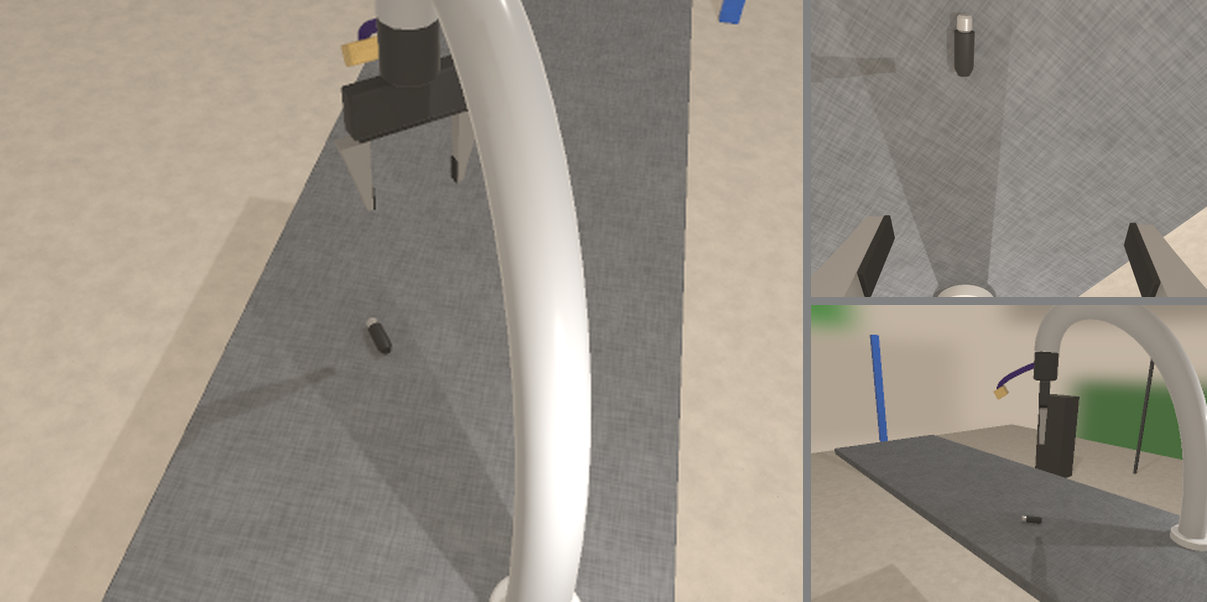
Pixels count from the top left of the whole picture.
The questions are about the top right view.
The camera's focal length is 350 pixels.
- What is the depth value of pixel [1191, 195], in cm? Round it.
- approximately 43 cm
- What is the depth value of the plug @ [963, 45], in cm? Round it.
- approximately 30 cm
- What is the depth value of pixel [918, 245], in cm? Round it.
- approximately 46 cm
